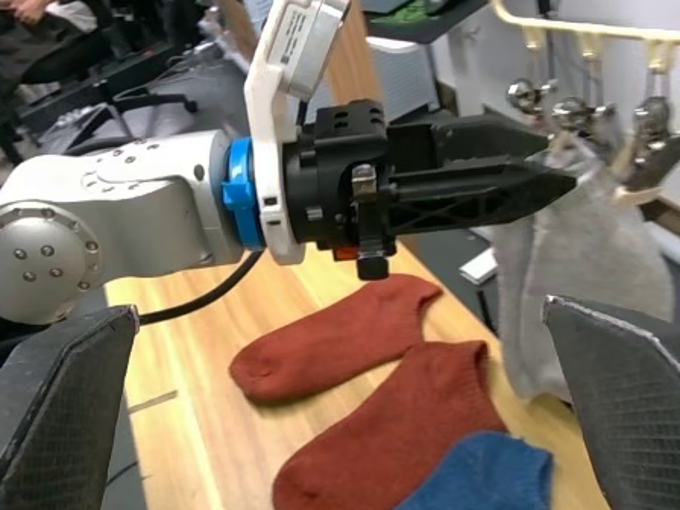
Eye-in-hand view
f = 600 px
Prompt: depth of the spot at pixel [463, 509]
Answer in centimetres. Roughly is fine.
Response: 36 cm

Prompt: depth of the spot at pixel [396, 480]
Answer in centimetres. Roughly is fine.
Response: 39 cm

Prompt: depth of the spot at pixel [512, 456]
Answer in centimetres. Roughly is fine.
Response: 38 cm

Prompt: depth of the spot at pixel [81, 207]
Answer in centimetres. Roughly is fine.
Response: 25 cm

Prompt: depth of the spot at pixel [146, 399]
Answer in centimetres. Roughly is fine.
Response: 51 cm

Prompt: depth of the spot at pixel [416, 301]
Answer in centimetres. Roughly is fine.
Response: 51 cm

